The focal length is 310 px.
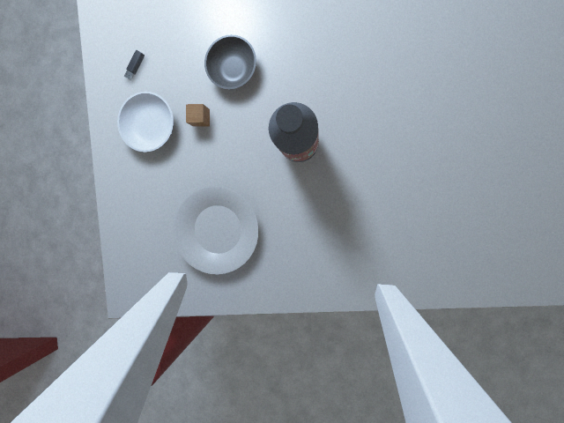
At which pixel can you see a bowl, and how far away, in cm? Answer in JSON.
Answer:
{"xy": [230, 62], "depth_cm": 49.2}

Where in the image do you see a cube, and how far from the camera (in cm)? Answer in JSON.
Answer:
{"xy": [197, 115], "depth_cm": 47.8}

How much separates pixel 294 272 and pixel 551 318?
1.19 metres

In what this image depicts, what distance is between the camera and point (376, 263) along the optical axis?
0.48 meters

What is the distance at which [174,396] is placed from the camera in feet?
4.35

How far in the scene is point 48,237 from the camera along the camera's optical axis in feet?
4.49

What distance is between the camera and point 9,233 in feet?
4.57

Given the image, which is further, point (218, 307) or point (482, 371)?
point (482, 371)

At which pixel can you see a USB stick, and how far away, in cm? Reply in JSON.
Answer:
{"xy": [134, 64], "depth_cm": 50.6}

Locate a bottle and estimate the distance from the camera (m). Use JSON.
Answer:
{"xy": [294, 132], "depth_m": 0.347}

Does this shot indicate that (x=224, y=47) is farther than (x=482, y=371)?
No

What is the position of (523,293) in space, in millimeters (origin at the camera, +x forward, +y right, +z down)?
(456, 361, 123)

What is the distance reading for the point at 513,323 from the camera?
1.14 meters

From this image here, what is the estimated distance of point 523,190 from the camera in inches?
17.70

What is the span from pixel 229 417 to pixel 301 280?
44.63 inches

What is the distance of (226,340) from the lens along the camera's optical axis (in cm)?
128.3

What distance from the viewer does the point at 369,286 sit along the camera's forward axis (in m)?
0.48

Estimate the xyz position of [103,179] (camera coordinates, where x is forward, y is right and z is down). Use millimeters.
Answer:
(534, -312, -56)

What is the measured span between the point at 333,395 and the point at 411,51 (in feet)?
4.12

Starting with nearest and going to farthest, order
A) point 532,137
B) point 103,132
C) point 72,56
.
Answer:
1. point 532,137
2. point 103,132
3. point 72,56

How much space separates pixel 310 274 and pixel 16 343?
1560 mm
